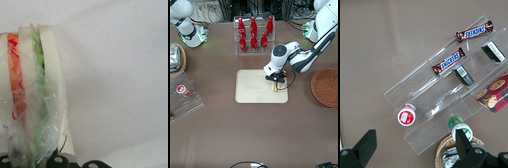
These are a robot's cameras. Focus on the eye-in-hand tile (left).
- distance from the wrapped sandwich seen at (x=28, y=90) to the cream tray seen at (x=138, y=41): 11.4 centimetres
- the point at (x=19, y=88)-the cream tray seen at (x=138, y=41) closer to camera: the point at (x=19, y=88)
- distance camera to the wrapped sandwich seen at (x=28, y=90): 13.6 centimetres
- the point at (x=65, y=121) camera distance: 14.9 centimetres
